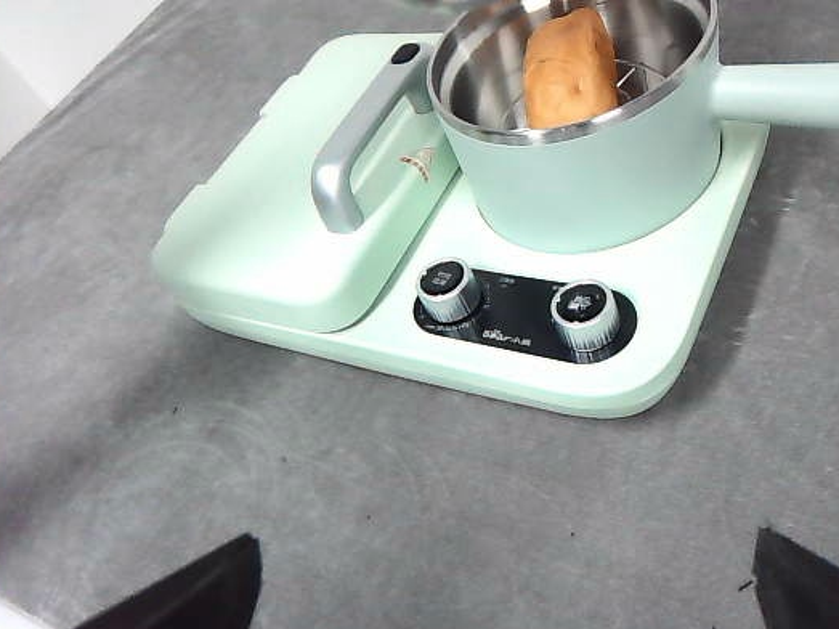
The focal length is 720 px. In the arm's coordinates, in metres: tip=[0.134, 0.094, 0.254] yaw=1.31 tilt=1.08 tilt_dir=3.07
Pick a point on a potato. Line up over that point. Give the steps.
Potato: at (570, 69)
Going straight down, the gripper lands: below the picture
Error right in the picture ≈ 0.004 m
Error up in the picture ≈ 0.315 m
Picture right, in the arm's axes = (cos(yaw), sin(yaw)) = (cos(1.31), sin(1.31)) = (0.258, 0.966)
Picture up, in the arm's axes = (-sin(yaw), cos(yaw)) = (-0.966, 0.258)
Move = error right * picture right + error up * picture up = 0.004 * (0.258, 0.966) + 0.315 * (-0.966, 0.258) = (-0.303, 0.085) m
Target = tip + move = (0.134, 0.094) + (-0.303, 0.085) = (-0.169, 0.179) m
Distance to move = sqrt((-0.303)^2 + 0.085^2) = 0.315 m
Lined up before moving (within 0.02 m)? 0.315 >= 0.02, so no
